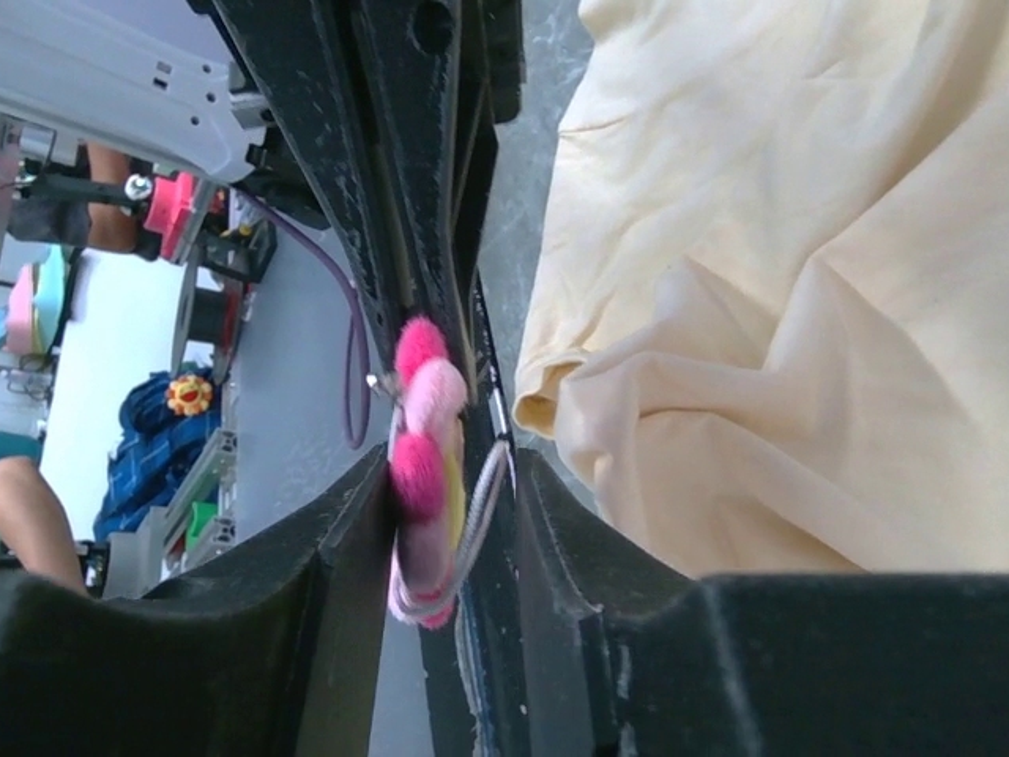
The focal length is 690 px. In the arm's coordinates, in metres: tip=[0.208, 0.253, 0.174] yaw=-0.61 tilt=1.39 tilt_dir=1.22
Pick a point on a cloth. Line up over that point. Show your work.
Cloth: at (828, 355)
Going straight down, the gripper lands at: (783, 522)
Gap right in the picture ≈ 0.017 m
Gap up in the picture ≈ 0.057 m
Picture right, in the arm's axes = (cos(yaw), sin(yaw)) = (cos(-0.61), sin(-0.61)) = (0.820, -0.573)
Picture up, in the arm's axes = (-sin(yaw), cos(yaw)) = (0.573, 0.820)
Move = gap right · picture right + gap up · picture up = 0.017 · (0.820, -0.573) + 0.057 · (0.573, 0.820) = (0.047, 0.037) m
New position = tip + move = (0.208, 0.253) + (0.047, 0.037) = (0.255, 0.290) m
Length of the move = √(0.047² + 0.037²) = 0.060 m
Lined up before moving (within 0.02 m)? 0.060 ≥ 0.02, so no
